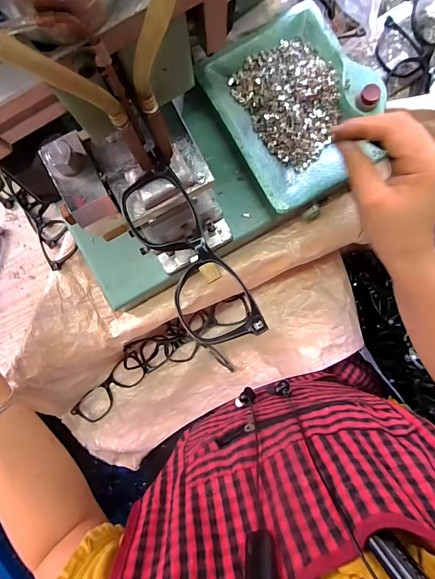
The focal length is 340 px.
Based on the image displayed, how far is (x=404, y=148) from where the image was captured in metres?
0.260

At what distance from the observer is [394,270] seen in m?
0.301

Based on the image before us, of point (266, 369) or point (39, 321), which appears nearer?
point (39, 321)

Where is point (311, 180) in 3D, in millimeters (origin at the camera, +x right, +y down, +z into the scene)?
(99, -116, 361)

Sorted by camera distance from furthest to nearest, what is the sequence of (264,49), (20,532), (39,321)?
1. (39,321)
2. (264,49)
3. (20,532)

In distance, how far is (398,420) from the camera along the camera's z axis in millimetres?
288

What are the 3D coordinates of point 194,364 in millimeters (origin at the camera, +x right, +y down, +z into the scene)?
(-37, 121, 543)

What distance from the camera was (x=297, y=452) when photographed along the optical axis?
0.268 m

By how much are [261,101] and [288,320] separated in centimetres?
30.0

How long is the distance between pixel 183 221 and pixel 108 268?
114mm

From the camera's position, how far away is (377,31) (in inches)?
15.92

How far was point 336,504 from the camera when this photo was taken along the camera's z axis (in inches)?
8.59

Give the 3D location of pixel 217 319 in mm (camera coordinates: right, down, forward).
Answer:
(-1, 49, 555)

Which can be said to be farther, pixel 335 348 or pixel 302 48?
pixel 335 348

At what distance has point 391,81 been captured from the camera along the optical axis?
0.414 meters

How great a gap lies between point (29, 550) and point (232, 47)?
555mm

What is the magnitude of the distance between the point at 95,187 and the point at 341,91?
0.285 m

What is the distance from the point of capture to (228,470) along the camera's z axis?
0.285 meters

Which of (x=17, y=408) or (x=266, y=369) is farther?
(x=266, y=369)

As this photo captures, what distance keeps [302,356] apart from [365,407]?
0.189 meters

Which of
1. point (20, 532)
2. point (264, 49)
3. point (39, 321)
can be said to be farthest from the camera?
point (39, 321)

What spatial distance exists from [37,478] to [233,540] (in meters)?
0.227

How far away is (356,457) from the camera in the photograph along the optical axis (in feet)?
0.792
